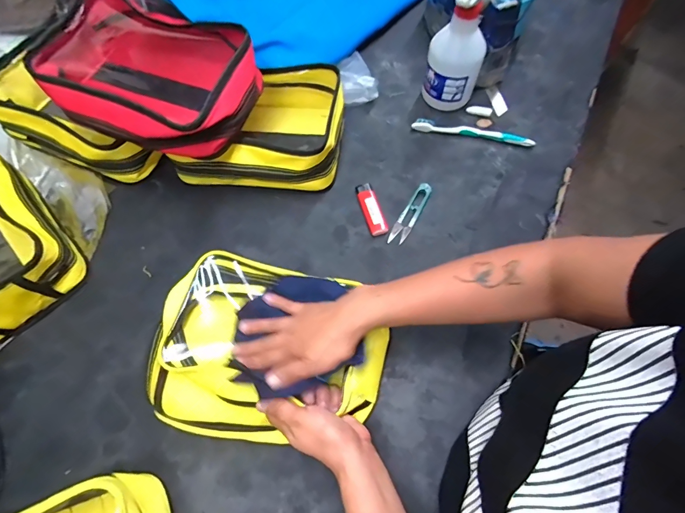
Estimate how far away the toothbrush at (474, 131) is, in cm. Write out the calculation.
Opposite edges: (412, 124), (535, 141)
Actual span parallel to the image plane ~ 19.1 cm
Span in pixels = sqrt((535 - 412)**2 + (141 - 124)**2) = 124 px
Focal length ~ 360 px
Depth = focal length * actual span / span in pixels = 360 * 19.1 / 124 = 55.5 cm
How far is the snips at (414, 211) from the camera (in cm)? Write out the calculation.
Opposite edges: (425, 183), (389, 243)
Actual span parallel to the image plane ~ 9.9 cm
Span in pixels = sqrt((425 - 389)**2 + (243 - 183)**2) = 70 px
Depth = focal length * actual span / span in pixels = 360 * 9.9 / 70 = 50.9 cm
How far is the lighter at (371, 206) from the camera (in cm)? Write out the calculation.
Opposite edges: (361, 184), (381, 235)
Actual span parallel to the image plane ~ 7.6 cm
Span in pixels = sqrt((381 - 361)**2 + (235 - 184)**2) = 55 px
Depth = focal length * actual span / span in pixels = 360 * 7.6 / 55 = 49.7 cm
